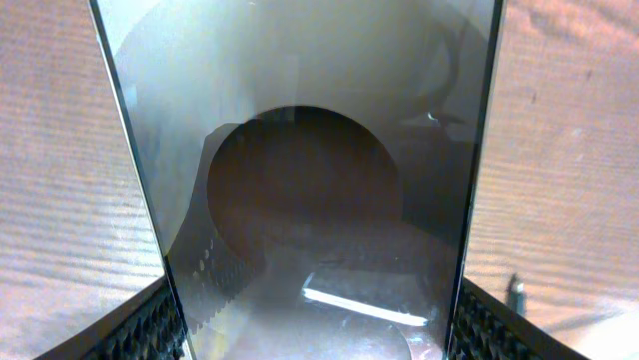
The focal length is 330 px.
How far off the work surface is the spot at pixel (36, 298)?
0.0 inches.

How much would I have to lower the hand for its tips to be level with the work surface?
4.0 inches.

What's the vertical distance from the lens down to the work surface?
7.4 inches.

